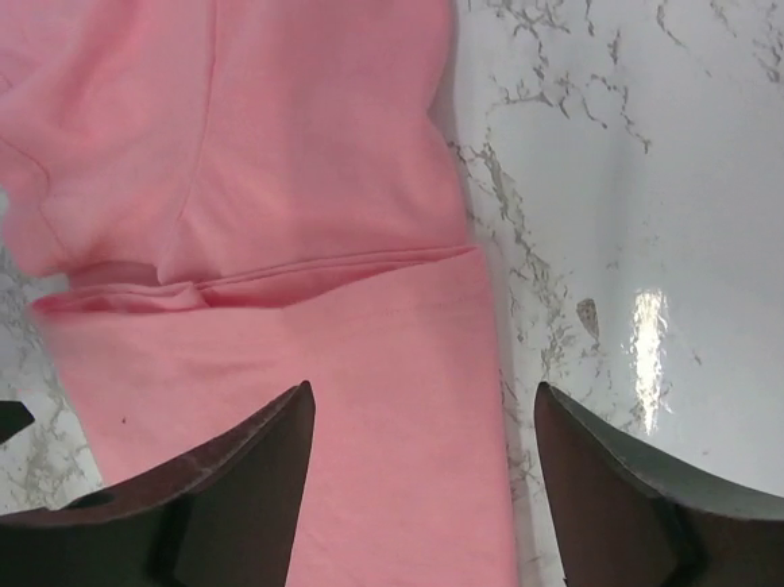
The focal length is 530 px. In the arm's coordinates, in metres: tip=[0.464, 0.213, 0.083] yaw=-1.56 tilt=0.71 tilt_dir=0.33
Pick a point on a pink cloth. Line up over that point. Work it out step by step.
Pink cloth: at (232, 172)
Spot straight below the gripper: (463, 348)
Gap right in the image ≈ -0.093 m
Gap up in the image ≈ 0.068 m
Image right, in the arm's axes = (cos(yaw), sin(yaw)) = (cos(-1.56), sin(-1.56)) = (0.011, -1.000)
Image up, in the arm's axes = (-sin(yaw), cos(yaw)) = (1.000, 0.011)
Move = gap right * image right + gap up * image up = -0.093 * (0.011, -1.000) + 0.068 * (1.000, 0.011) = (0.067, 0.094) m
Goal = tip + move = (0.464, 0.213) + (0.067, 0.094) = (0.531, 0.307) m
Distance to move = sqrt(0.067^2 + 0.094^2) = 0.115 m
Lined up before the move (within 0.02 m)? 0.115 >= 0.02, so no
